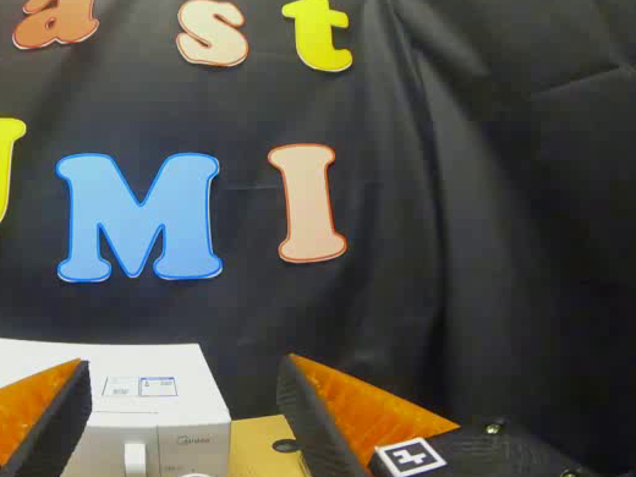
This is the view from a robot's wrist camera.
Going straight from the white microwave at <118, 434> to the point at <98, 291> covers four hundred eighty-nine millimetres.
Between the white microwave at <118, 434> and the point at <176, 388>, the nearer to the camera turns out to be the white microwave at <118, 434>.
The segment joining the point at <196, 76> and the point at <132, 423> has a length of eight hundred twelve millimetres.
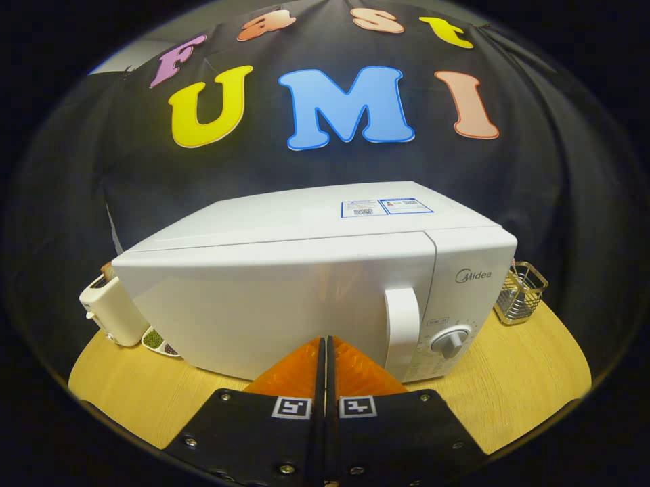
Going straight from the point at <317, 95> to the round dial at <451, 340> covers six hundred forty-eight millimetres.
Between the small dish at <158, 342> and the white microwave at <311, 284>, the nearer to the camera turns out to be the white microwave.
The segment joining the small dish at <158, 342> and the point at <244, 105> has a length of seven hundred twenty-three millimetres.
